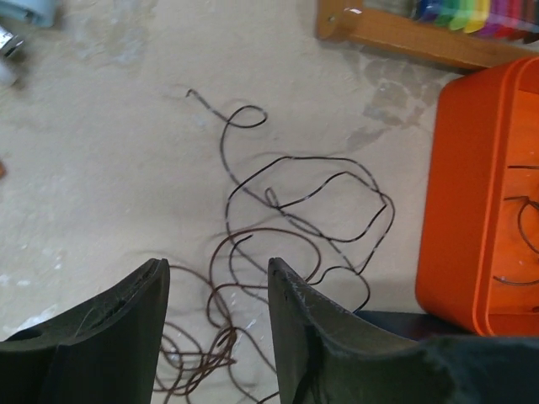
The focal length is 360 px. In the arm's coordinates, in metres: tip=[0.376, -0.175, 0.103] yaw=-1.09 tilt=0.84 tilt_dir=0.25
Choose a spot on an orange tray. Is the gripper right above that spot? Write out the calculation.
Orange tray: at (512, 114)
Spot straight below the gripper: (189, 241)
Error right in the picture ≈ 0.187 m
Error up in the picture ≈ 0.080 m
Picture right, in the arm's axes = (cos(yaw), sin(yaw)) = (cos(-1.09), sin(-1.09)) = (0.462, -0.887)
Picture up, in the arm's axes = (-sin(yaw), cos(yaw)) = (0.887, 0.462)
Move = error right × picture right + error up × picture up = 0.187 × (0.462, -0.887) + 0.080 × (0.887, 0.462) = (0.157, -0.129) m
New position = tip + move = (0.376, -0.175) + (0.157, -0.129) = (0.533, -0.304) m
Distance to move = √(0.157² + (-0.129)²) = 0.203 m
Lined up (within 0.02 m)? 0.203 ≥ 0.02, so no
